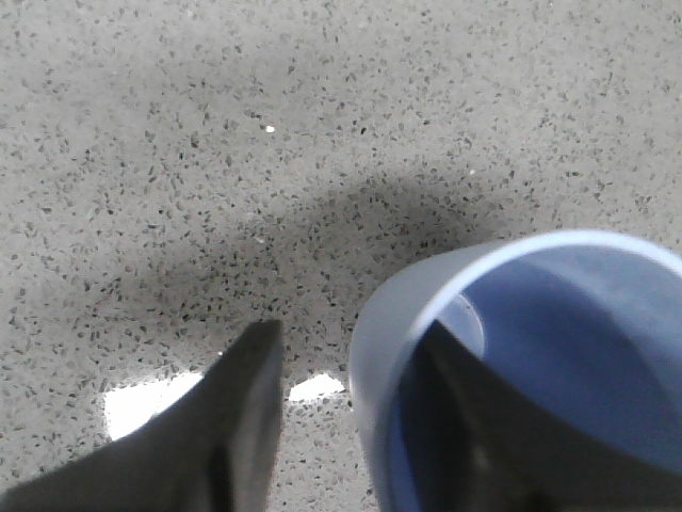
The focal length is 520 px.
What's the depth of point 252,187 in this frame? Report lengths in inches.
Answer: 7.6 in
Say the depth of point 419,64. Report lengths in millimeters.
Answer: 205 mm
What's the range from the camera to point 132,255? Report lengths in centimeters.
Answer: 18.7 cm
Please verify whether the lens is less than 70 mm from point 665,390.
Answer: no
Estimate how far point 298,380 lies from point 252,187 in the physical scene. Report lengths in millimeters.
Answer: 73 mm
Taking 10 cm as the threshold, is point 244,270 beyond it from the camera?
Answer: yes
